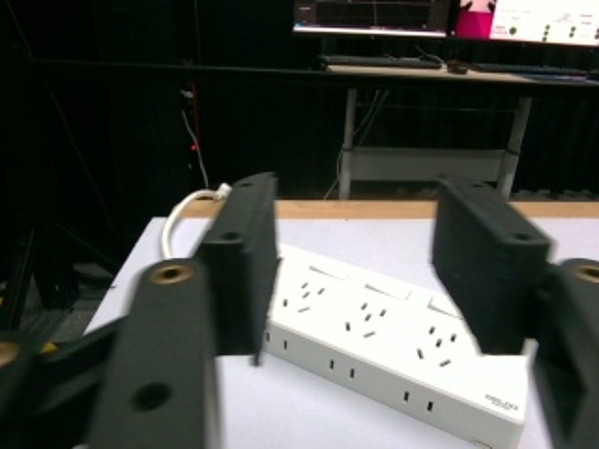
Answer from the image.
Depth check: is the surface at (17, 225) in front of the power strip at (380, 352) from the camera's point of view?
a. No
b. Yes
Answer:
a
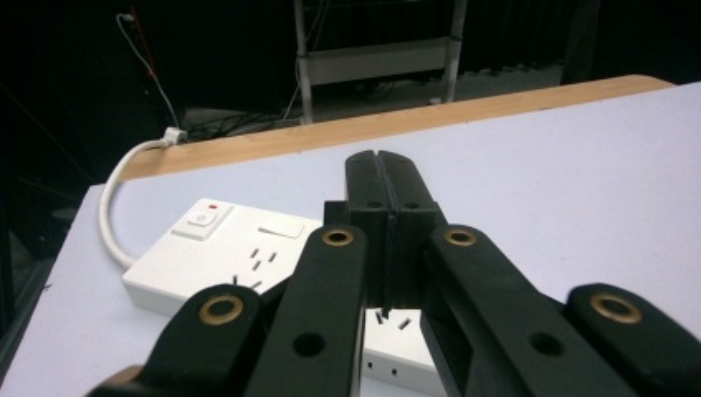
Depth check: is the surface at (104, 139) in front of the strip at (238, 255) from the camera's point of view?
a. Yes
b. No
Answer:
b
